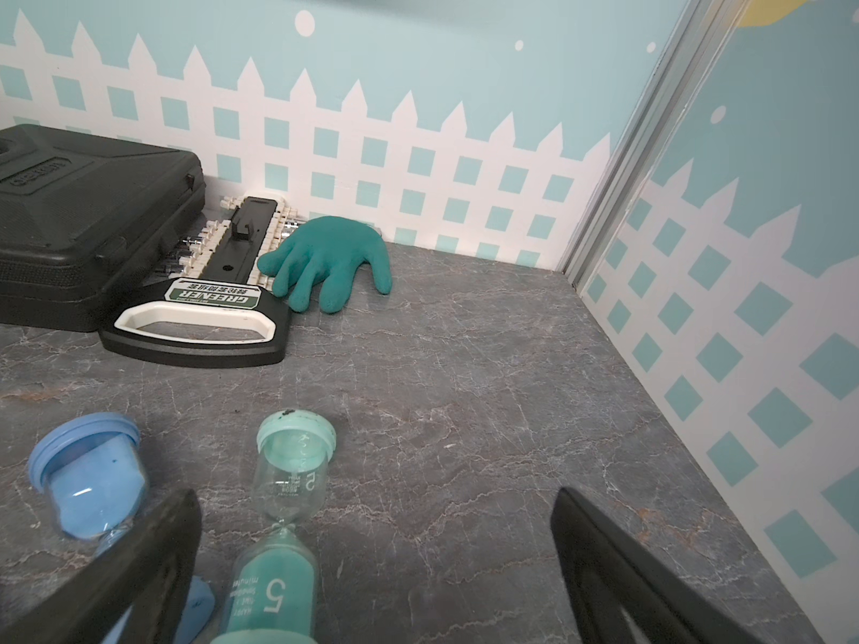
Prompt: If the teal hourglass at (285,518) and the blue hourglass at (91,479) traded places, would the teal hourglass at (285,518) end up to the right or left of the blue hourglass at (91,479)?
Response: left

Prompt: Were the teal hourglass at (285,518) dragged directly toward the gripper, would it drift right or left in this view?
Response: right

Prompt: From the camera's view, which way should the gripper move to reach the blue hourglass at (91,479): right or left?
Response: left

